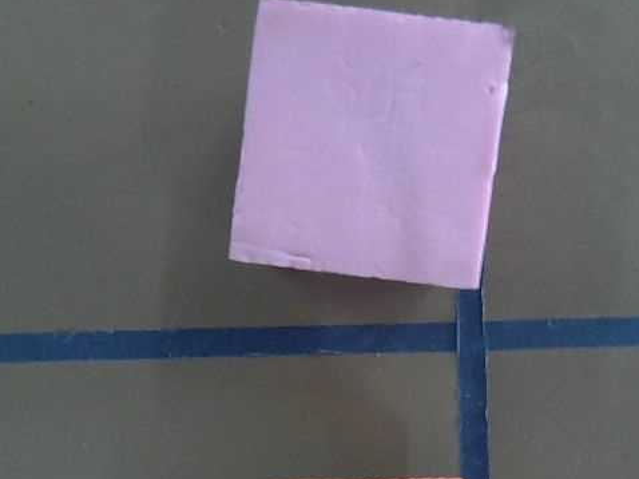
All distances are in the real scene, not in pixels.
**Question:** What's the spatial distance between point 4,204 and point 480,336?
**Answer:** 16.2 cm

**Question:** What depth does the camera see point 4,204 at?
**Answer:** 20.7 cm

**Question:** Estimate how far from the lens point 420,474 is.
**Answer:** 20.0 cm

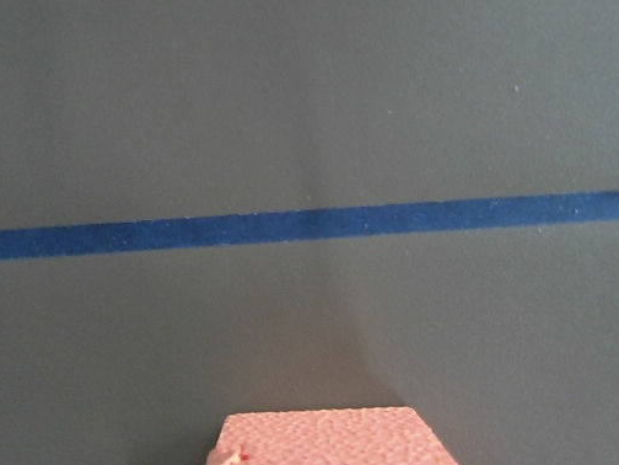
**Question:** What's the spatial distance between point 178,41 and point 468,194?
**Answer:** 10.9 cm

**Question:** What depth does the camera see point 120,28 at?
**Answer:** 18.9 cm

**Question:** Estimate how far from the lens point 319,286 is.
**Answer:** 18.6 cm

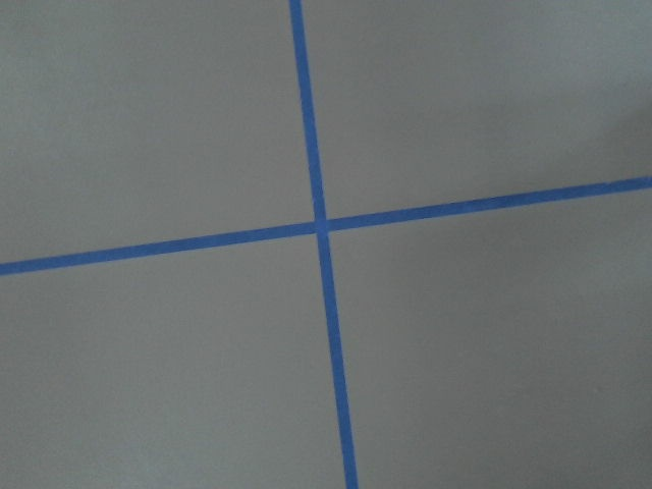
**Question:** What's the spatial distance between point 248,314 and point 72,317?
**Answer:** 14.5 cm

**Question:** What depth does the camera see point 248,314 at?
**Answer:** 38.7 cm

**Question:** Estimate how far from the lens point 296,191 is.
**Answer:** 38.8 cm

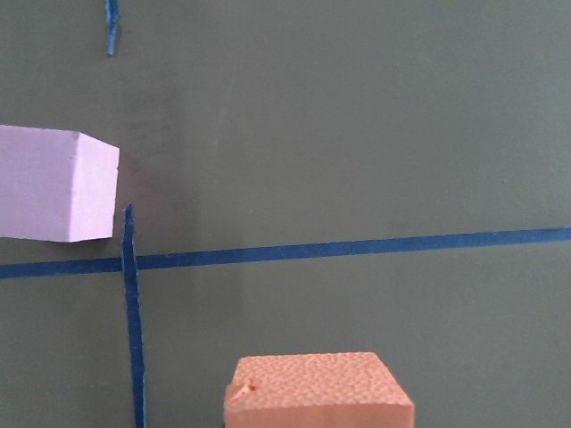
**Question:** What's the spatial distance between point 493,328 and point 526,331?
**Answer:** 2.4 cm

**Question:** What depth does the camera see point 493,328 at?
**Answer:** 29.3 cm

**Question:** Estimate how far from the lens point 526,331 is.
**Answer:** 29.4 cm

